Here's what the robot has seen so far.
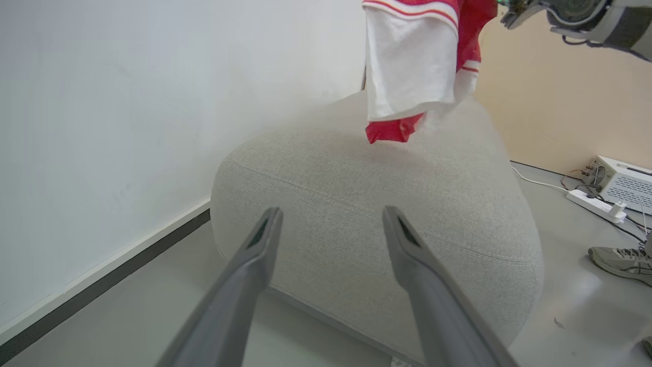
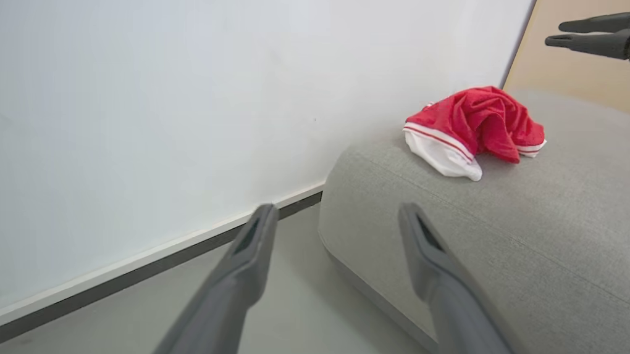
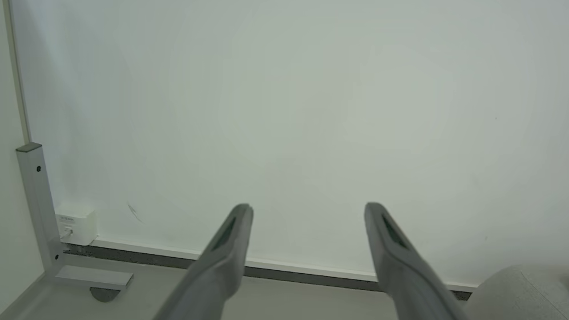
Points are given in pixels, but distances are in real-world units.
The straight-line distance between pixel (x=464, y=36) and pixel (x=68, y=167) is 100.7 centimeters.
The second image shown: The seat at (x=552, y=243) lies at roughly 35.3 centimeters from the camera.
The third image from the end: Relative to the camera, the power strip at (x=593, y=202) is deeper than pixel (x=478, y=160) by 60.8 centimeters.
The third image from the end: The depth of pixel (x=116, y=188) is 49.5 centimeters.
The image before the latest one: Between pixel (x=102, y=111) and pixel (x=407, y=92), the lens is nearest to pixel (x=102, y=111).
